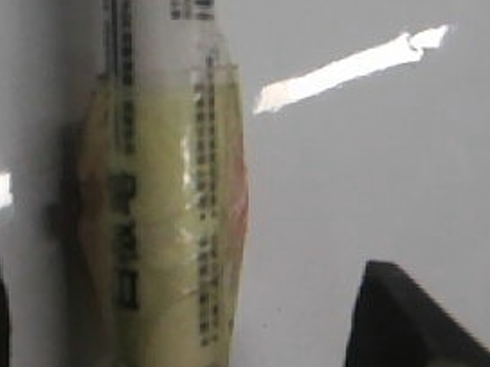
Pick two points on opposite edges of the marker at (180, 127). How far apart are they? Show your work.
True size ≈ 2.2 cm
Edges: (87, 131), (240, 126)
Size in pixels = √((240 − 87)² + (131 − 126)²) = 153 px
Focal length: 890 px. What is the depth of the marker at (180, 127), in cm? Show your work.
Distance from the camera = focal length × true size ÷ size in pixels = 890 × 2.2 ÷ 153 = 12.8 cm
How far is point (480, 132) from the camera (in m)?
0.18
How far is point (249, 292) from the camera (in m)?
0.15
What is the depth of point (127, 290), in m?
0.12
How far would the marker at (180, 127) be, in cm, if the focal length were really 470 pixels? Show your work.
Distance from the camera = focal length × true size ÷ size in pixels = 470 × 2.2 ÷ 153 = 6.8 cm
